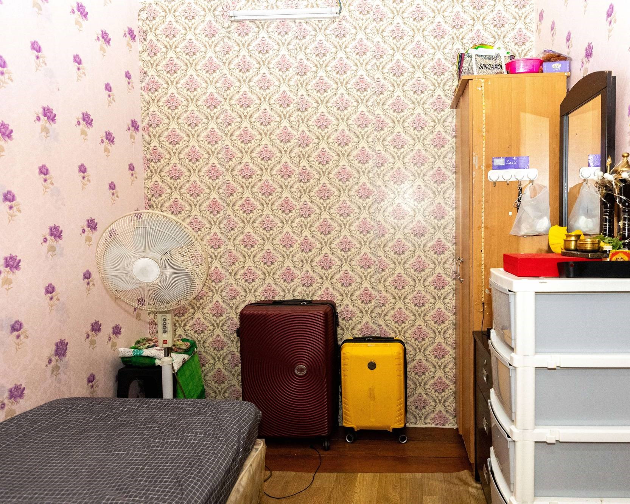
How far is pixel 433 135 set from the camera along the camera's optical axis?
117 inches

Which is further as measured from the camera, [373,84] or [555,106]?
[373,84]

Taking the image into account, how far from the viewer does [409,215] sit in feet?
9.91

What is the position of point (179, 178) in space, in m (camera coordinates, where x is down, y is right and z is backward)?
(-0.48, -0.89, -3.16)

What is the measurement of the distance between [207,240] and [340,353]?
113cm

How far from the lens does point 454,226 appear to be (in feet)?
9.80

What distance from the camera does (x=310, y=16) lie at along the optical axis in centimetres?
292

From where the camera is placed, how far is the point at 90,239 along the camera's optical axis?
257cm

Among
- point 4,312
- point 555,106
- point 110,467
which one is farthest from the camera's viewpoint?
point 555,106

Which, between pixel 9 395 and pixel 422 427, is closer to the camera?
pixel 9 395

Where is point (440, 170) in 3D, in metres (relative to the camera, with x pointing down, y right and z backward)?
(-0.50, 0.78, -2.98)

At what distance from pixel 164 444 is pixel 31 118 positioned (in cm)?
156

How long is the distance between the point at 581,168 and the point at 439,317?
129 cm

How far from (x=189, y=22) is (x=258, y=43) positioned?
0.47 meters

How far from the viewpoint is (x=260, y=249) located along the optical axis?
312 centimetres

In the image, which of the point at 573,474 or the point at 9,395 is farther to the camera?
the point at 9,395

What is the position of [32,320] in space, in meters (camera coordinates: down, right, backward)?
(0.30, -1.23, -2.10)

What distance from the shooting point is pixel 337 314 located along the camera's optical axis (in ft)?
10.1

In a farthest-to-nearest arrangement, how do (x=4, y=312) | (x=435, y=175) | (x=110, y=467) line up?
(x=435, y=175) → (x=4, y=312) → (x=110, y=467)

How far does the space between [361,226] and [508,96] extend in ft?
3.71

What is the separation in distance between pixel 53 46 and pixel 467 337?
252 cm

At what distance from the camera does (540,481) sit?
157 cm

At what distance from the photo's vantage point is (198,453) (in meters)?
1.46
